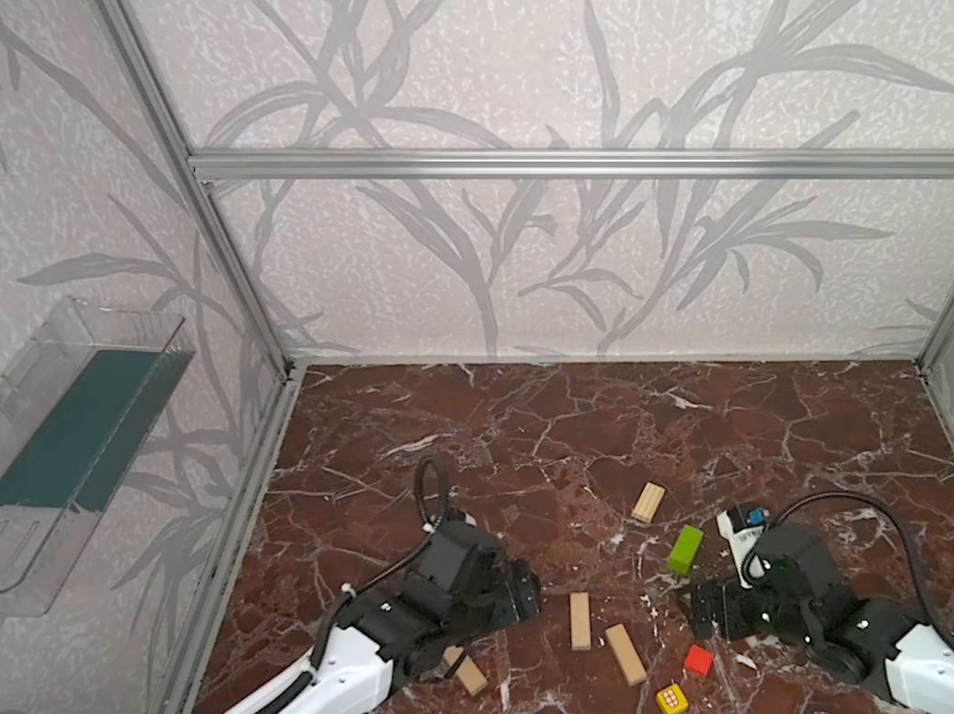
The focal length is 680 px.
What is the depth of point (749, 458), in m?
1.107
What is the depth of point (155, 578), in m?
0.923
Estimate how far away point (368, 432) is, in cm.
114.3
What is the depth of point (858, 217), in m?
1.071
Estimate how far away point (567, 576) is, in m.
0.969
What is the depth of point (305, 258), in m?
1.108
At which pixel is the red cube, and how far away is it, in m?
(699, 660), 0.887 m
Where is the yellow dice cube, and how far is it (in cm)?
(672, 700), 84.0 cm
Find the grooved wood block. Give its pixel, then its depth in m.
(652, 493), 1.046 m
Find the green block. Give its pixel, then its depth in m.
(685, 546), 0.978 m
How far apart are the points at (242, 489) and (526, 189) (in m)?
0.672
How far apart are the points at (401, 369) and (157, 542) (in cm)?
47.9
